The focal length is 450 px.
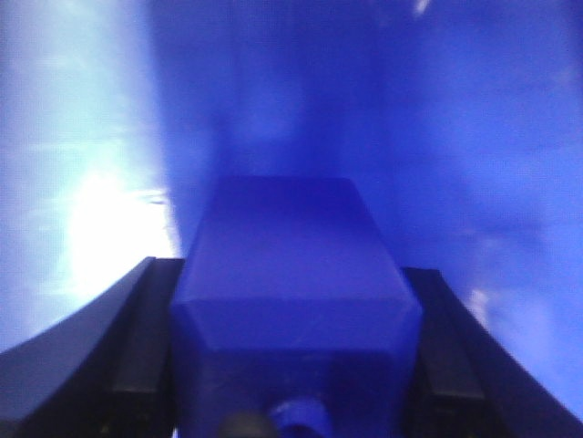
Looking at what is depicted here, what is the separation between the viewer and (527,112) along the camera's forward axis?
6.91 inches

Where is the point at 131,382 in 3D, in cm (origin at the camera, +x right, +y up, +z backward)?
(-2.5, -3.0, -7.4)

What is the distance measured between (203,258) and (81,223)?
0.342 feet

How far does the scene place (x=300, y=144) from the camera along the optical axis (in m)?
0.174

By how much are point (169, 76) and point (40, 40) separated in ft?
0.170

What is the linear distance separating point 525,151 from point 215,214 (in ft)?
0.427

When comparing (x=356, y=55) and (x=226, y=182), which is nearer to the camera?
(x=226, y=182)

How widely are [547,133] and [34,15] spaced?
20.4cm

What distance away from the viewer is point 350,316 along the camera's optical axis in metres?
0.074

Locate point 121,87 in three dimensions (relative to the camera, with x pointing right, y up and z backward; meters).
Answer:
(-0.062, 0.043, -0.175)

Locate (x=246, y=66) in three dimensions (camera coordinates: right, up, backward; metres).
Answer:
(-0.014, 0.052, -0.177)

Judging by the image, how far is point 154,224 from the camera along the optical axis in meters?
0.171

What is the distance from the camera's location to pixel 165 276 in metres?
0.104

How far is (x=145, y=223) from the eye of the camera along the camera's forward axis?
17.1 cm

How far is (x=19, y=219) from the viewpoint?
17.0 centimetres

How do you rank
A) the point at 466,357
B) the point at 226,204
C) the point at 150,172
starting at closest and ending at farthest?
the point at 466,357
the point at 226,204
the point at 150,172

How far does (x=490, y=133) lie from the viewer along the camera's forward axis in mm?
175

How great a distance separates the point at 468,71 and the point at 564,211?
0.211ft

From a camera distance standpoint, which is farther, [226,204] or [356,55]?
[356,55]

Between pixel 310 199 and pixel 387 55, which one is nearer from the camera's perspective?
pixel 310 199

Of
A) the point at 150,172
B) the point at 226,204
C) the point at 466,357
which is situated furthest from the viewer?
the point at 150,172

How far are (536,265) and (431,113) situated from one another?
6.9 cm

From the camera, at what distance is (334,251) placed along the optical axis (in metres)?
0.090
